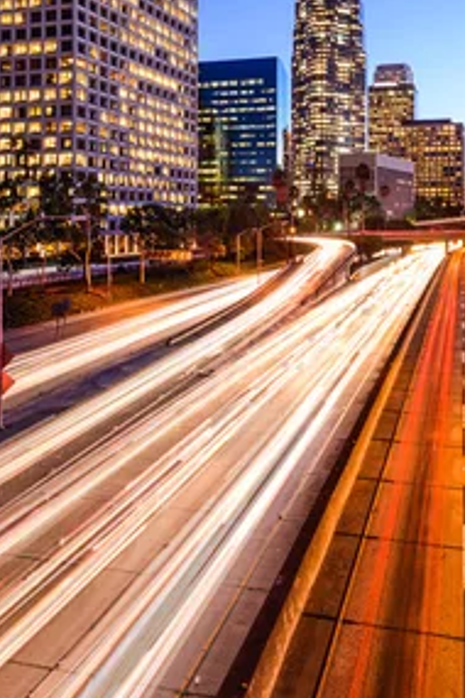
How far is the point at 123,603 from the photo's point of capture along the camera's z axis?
15.4 m

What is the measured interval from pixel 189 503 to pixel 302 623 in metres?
6.75

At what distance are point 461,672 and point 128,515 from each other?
33.1 feet

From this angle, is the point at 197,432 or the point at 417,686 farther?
the point at 197,432

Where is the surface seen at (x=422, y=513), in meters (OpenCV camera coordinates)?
(5.33, 4.53, 19.35)

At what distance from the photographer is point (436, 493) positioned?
20.7 m

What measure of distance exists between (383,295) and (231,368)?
127 ft

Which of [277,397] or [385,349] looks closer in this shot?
[277,397]

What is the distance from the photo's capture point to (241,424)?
2784cm

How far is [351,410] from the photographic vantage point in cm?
2965

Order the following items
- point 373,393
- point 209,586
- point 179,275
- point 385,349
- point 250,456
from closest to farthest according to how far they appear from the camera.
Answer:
point 209,586 → point 250,456 → point 373,393 → point 385,349 → point 179,275

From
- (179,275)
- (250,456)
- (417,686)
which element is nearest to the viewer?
(417,686)

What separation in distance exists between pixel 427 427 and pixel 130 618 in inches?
628

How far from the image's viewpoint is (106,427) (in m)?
28.1

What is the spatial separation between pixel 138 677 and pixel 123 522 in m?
6.64

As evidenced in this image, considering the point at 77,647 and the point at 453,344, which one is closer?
the point at 77,647

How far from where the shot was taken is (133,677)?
13.0 meters

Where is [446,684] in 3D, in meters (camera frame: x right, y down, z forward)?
(3.76, 5.77, 12.31)

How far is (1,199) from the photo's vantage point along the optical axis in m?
78.2

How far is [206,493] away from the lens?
69.6 ft

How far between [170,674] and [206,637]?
1233 millimetres

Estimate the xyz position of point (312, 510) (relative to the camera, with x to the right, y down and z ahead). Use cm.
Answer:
(212, 412, 1825)

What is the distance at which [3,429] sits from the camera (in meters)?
28.1
